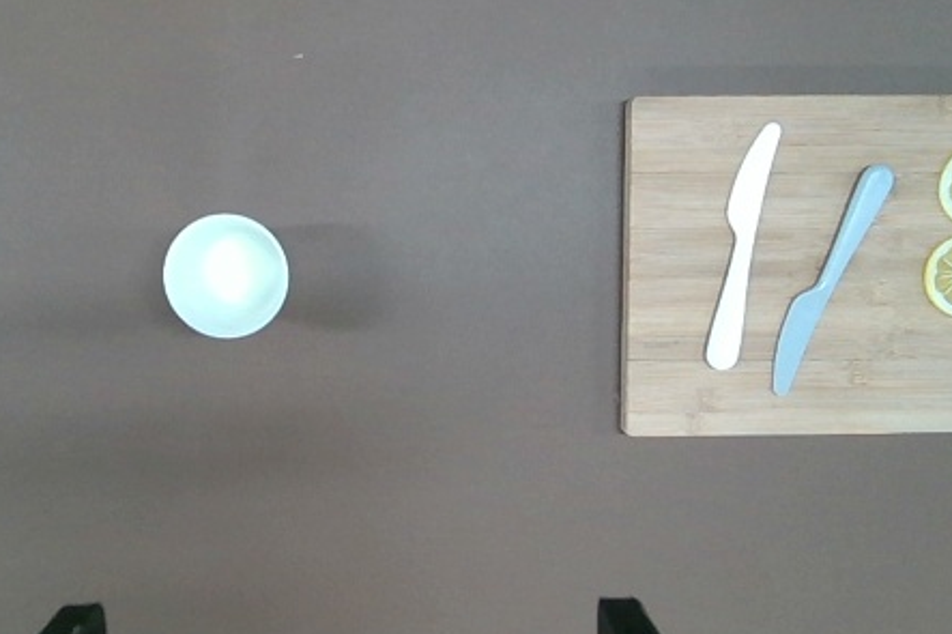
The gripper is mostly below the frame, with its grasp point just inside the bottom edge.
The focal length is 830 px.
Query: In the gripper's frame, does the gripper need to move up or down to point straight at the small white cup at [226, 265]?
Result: It's up.
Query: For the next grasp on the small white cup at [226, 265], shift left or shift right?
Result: Should be left.
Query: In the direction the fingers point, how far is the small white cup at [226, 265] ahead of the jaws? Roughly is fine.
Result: I'd say 35 cm.
